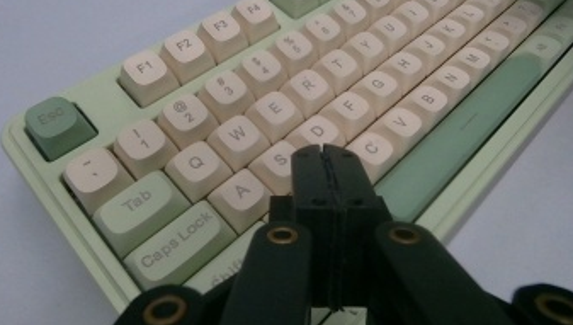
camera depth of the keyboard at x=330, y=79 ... 158 mm.
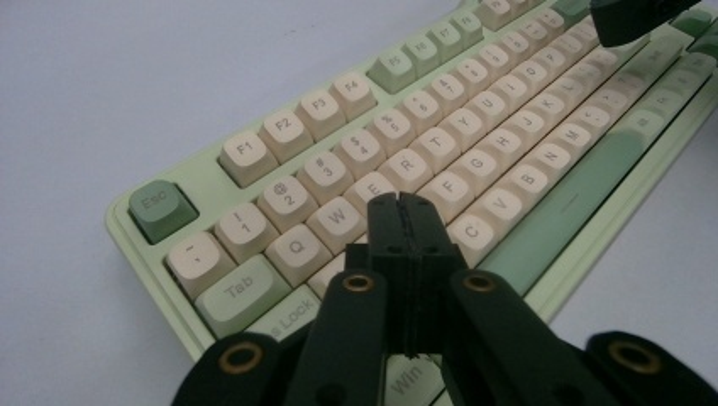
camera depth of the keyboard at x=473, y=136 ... 165 mm.
